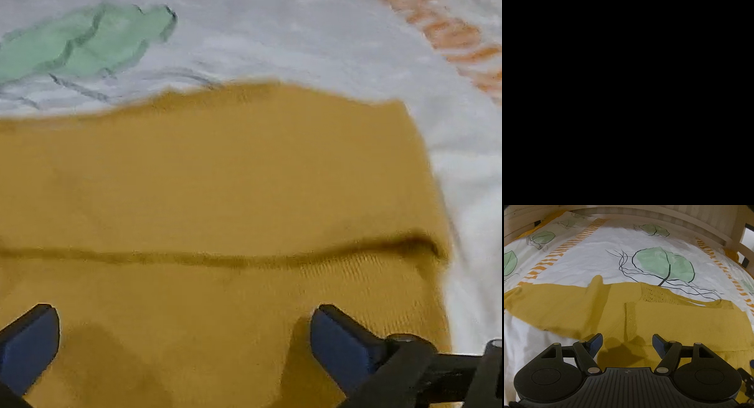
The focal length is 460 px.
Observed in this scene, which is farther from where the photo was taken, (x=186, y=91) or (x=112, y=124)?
(x=186, y=91)

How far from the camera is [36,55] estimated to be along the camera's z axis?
419 mm

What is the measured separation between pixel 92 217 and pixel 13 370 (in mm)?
110

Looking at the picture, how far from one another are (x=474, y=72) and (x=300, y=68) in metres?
0.158

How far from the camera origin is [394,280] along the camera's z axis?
16.7 centimetres

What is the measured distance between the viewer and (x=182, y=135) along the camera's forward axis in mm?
249

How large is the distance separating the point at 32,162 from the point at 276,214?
0.140m

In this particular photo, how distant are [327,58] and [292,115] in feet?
0.429

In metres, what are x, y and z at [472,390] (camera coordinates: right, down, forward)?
(0.040, 0.032, 0.071)

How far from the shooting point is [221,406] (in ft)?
0.418

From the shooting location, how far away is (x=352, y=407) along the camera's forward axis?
0.224ft

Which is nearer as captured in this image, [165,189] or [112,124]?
[165,189]

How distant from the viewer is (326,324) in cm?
12.4

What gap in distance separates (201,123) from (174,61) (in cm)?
12.6

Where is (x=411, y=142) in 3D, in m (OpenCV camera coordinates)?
(0.089, -0.033, 0.243)

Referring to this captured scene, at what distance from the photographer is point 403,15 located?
49.3 centimetres

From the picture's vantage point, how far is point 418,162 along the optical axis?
0.751ft

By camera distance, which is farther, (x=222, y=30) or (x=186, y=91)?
(x=222, y=30)

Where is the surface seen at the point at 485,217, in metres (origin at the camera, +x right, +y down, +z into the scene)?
(0.114, 0.006, 0.203)

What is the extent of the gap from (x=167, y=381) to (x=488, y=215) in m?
0.165

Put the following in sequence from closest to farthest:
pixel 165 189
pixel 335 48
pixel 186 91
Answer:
pixel 165 189
pixel 186 91
pixel 335 48

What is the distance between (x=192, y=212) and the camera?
199 millimetres

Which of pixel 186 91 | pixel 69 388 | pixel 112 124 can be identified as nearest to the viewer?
pixel 69 388
